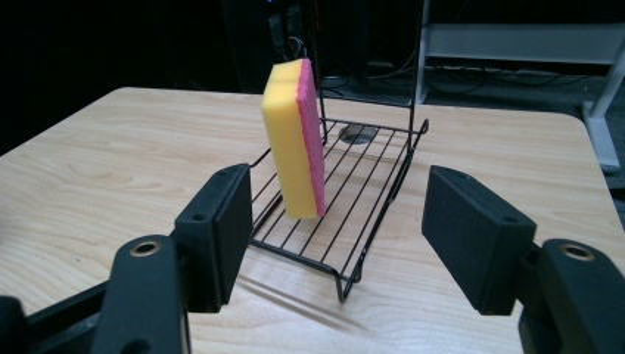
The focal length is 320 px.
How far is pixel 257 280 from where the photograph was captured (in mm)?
271

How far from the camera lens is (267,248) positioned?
0.239 m

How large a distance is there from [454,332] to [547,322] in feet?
0.593

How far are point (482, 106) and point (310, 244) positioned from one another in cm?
157.6

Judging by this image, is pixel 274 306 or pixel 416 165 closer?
pixel 274 306

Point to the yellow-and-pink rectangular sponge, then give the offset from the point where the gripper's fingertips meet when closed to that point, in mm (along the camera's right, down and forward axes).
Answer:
(295,140), offset (-20, -31, 104)

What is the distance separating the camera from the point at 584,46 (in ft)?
4.394

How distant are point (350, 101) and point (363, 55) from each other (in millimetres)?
1155

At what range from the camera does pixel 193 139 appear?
1.542 ft

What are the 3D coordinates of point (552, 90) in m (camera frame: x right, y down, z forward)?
(1.199, -0.430, 1.588)

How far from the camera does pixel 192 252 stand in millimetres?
70

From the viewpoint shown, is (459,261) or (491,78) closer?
(459,261)

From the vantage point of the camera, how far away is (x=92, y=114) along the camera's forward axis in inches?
23.51

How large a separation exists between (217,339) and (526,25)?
5.559 feet

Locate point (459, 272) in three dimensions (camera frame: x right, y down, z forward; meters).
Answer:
(0.038, 0.025, 0.083)

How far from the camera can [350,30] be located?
150.9 centimetres

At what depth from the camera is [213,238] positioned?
70 millimetres

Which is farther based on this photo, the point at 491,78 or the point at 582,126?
the point at 491,78
